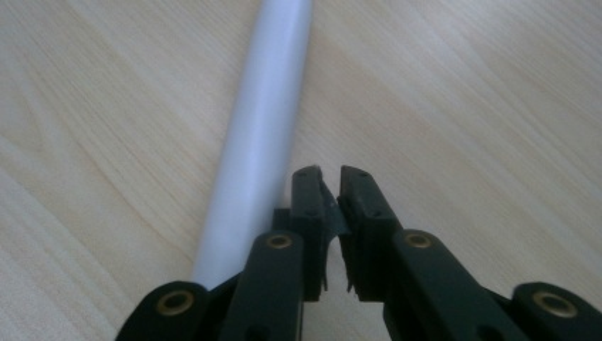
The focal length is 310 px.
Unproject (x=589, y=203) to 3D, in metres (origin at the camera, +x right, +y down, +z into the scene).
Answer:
(0.143, 0.017, 0.152)

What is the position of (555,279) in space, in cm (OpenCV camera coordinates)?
(11.4, 4.9, 13.7)

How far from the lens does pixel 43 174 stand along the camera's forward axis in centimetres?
11.6

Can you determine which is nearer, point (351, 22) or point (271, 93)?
point (271, 93)

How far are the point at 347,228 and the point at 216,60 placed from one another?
0.340 feet

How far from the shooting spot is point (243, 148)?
4.57 inches

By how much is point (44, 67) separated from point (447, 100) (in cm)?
18.5

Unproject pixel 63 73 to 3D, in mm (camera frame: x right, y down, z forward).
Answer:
(-100, -41, 130)

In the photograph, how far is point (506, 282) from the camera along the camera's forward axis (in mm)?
133

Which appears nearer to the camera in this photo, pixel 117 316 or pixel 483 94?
pixel 117 316

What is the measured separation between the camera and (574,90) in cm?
17.3

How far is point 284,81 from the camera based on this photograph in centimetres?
12.4

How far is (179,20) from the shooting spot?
0.146 metres

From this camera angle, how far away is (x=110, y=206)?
0.117 metres

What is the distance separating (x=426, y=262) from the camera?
0.203ft

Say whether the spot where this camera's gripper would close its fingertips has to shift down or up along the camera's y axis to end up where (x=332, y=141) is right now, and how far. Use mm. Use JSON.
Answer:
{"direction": "up", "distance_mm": 20}

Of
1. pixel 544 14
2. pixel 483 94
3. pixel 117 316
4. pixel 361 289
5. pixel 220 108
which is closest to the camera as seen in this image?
pixel 361 289

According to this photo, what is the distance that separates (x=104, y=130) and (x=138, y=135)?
0.013 m

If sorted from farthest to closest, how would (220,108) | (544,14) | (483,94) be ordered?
1. (544,14)
2. (483,94)
3. (220,108)

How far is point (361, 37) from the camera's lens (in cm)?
16.0

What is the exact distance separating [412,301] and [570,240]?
0.137 meters

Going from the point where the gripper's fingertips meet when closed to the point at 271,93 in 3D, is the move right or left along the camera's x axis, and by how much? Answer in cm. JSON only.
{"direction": "left", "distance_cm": 2.0}

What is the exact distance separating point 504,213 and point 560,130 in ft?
0.208

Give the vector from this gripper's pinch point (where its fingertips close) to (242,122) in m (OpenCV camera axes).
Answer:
(-0.031, -0.025, 0.007)

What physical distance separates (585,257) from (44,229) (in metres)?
0.228

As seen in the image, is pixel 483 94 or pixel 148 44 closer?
pixel 148 44

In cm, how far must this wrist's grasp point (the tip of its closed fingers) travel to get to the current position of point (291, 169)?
2.5
